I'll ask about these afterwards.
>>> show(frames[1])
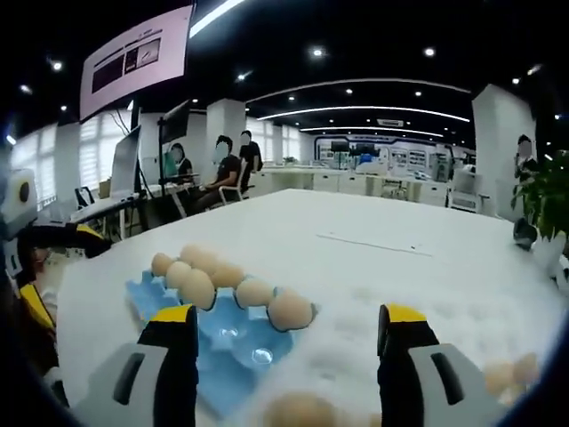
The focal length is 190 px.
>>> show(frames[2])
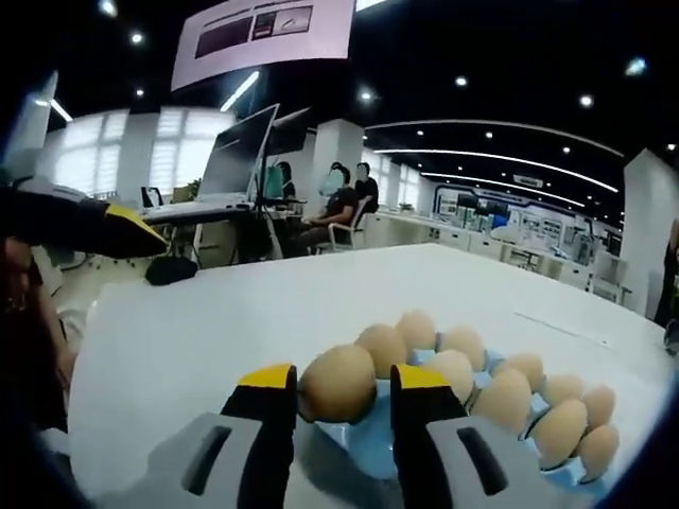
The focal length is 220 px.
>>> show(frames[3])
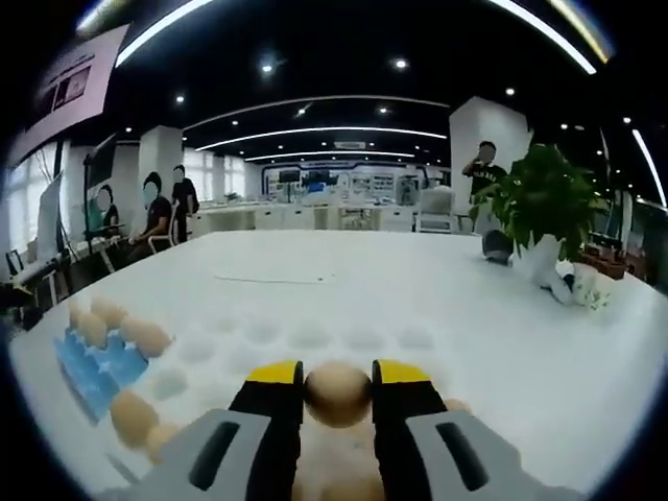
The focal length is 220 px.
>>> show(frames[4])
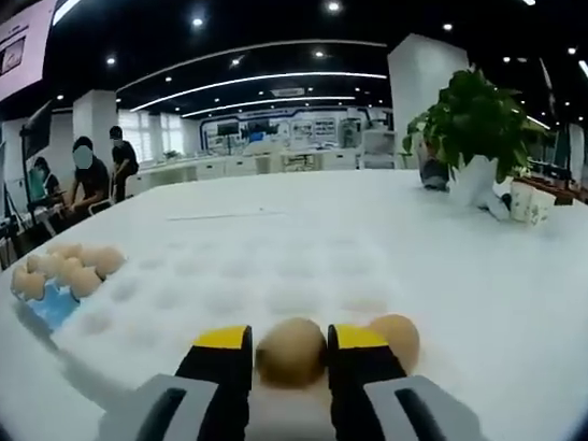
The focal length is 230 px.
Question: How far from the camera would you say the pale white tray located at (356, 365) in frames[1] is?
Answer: 0.11 metres.

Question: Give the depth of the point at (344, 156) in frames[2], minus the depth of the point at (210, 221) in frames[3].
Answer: 1.20 metres.

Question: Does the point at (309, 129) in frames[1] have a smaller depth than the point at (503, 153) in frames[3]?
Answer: Nope.

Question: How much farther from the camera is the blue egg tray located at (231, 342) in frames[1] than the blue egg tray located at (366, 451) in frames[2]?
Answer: 0.04 metres.

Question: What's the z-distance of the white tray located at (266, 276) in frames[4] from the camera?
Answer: 0.20 metres.

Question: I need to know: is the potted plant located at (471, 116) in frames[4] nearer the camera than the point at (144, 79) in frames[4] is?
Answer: Yep.

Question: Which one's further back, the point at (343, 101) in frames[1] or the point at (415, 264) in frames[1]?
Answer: The point at (343, 101) in frames[1].

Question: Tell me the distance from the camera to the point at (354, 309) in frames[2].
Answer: 0.30 metres.

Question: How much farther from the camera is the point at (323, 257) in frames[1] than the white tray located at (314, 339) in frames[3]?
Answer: 0.08 metres.

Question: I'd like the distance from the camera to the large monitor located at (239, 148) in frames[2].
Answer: 0.47 metres.

